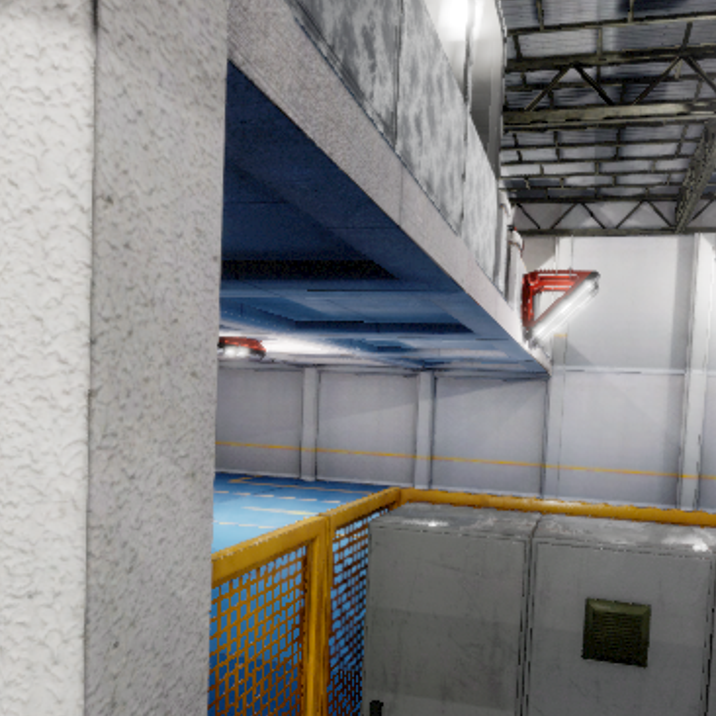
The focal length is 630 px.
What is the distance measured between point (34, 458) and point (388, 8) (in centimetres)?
350

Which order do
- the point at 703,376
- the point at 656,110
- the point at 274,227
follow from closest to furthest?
the point at 274,227 → the point at 656,110 → the point at 703,376

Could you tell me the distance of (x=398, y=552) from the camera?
2.55m

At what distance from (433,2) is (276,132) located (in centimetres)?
560

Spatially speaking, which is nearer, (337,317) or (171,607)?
(171,607)

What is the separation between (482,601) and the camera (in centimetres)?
241

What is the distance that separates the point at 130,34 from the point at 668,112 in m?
12.0

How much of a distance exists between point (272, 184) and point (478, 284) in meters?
3.50

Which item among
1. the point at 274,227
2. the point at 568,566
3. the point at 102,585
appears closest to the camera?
the point at 102,585

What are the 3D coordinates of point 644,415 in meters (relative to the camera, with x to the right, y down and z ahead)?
(8.53, 1.72, 17.50)

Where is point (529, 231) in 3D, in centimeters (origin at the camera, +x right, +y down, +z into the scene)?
(533, -376, 1925)

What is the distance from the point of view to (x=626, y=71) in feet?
39.5

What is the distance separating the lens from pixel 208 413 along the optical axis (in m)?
1.54

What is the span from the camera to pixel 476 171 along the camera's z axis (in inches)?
253

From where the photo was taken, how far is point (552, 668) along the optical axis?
2.28m

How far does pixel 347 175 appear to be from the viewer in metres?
3.21

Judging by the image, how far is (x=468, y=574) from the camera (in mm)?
2437

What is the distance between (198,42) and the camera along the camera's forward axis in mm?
1530

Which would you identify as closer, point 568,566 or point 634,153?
point 568,566

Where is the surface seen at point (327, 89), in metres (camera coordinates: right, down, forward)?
(-0.10, -1.16, 2.99)

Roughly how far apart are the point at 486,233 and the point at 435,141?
2.35 metres

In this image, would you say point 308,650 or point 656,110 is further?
point 656,110

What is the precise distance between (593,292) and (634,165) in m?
6.68
